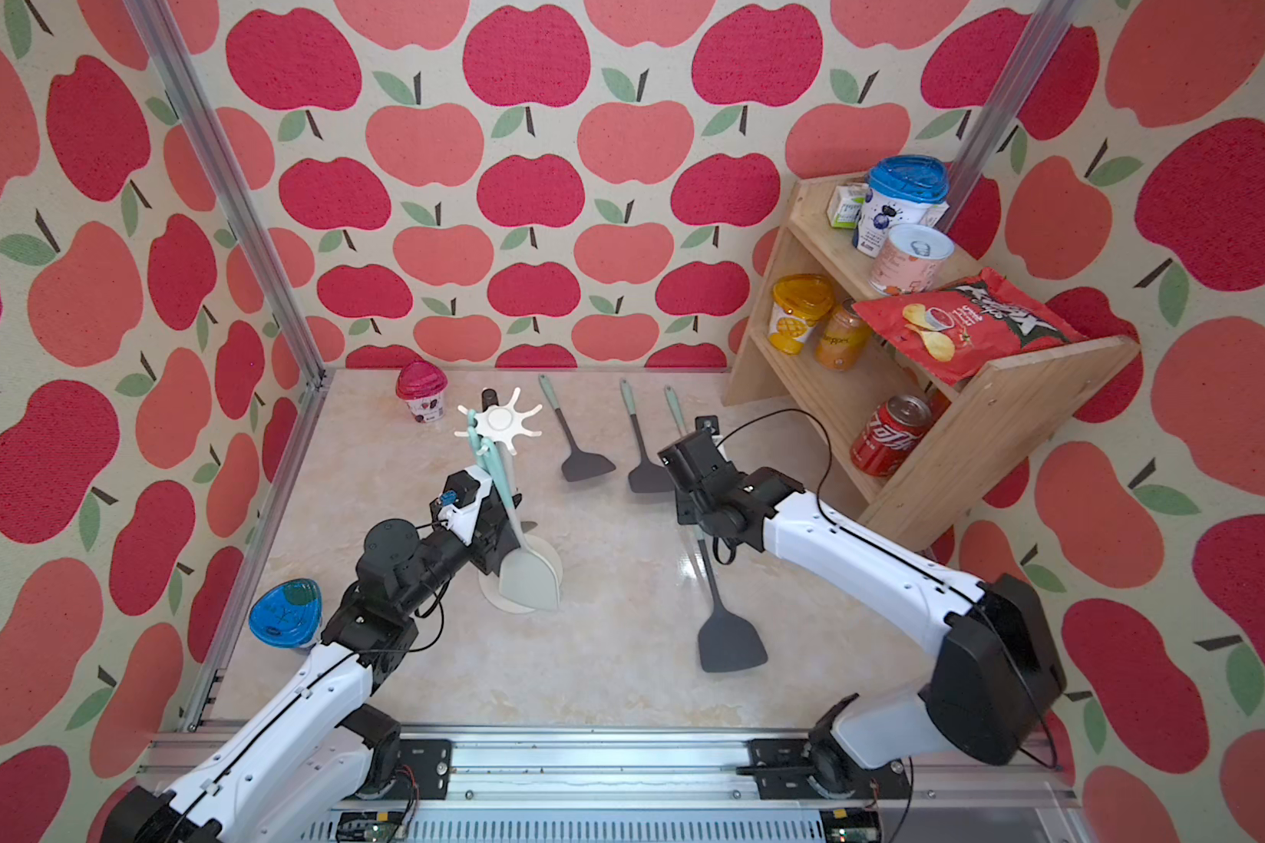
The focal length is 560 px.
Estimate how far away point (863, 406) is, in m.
0.891
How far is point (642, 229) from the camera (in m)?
1.025
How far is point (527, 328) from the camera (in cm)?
119.0
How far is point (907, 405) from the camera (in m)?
0.736
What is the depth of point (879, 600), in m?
0.497
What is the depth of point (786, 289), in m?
0.914
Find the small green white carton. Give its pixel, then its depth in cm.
(847, 200), 79.7 cm
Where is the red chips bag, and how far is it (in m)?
(948, 335), 0.634 m
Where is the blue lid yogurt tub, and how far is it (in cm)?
(900, 190), 70.6 cm
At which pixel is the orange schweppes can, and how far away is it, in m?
(841, 339), 0.884 m
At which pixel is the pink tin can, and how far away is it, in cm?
(908, 259), 68.1 cm
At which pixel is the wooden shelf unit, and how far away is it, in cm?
(903, 447), 73.6 cm
